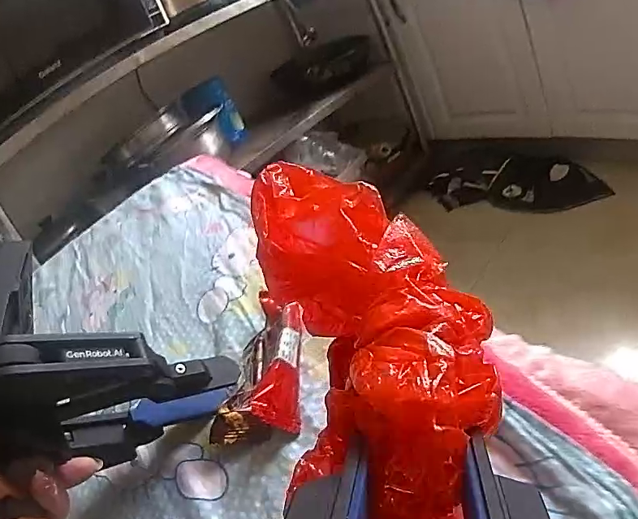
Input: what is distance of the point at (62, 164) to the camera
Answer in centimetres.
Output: 120.0 cm
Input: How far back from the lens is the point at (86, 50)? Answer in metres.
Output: 0.791 m
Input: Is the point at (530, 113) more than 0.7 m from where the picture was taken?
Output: Yes
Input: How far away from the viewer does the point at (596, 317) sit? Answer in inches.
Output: 35.4 in
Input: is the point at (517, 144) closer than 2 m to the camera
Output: Yes
